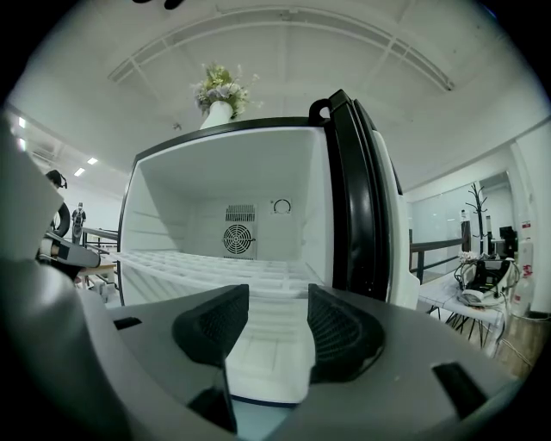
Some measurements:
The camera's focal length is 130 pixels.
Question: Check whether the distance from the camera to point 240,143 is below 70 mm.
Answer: No

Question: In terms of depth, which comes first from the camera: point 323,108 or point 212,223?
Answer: Point 323,108

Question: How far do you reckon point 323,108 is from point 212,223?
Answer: 371 mm

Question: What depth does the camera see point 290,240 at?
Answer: 329 mm

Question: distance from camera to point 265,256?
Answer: 330 mm

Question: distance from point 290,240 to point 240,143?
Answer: 244 mm

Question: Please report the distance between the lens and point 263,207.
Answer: 350 mm

